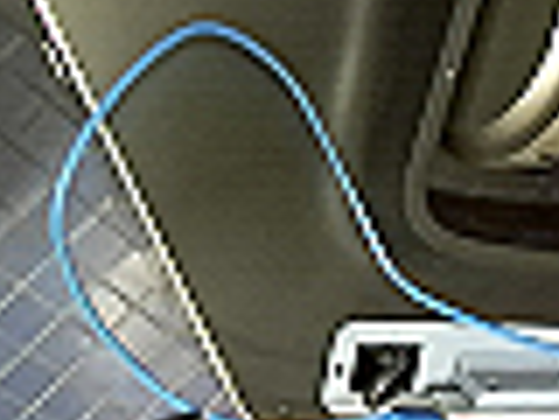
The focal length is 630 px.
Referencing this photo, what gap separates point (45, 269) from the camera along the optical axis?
62.4 centimetres

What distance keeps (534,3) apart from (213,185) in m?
0.15

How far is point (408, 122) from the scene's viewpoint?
27.8 centimetres

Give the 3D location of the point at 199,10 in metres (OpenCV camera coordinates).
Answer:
(-0.034, -0.084, 0.264)

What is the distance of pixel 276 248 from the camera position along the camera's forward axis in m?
0.30

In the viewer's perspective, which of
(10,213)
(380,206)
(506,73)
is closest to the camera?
(506,73)

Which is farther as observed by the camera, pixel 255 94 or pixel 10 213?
pixel 10 213

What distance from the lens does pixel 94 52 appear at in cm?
25.5

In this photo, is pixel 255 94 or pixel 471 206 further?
pixel 471 206

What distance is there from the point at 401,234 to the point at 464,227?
1.30 inches

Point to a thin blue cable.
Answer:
(255, 45)

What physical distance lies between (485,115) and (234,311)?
0.15m

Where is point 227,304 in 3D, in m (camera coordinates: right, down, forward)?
(-0.025, 0.046, 0.304)

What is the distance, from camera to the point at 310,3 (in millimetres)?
276

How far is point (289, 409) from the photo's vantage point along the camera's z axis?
32.9cm

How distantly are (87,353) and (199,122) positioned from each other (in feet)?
1.54

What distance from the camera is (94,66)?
0.842 ft

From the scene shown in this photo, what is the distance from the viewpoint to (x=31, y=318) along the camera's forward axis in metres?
0.64
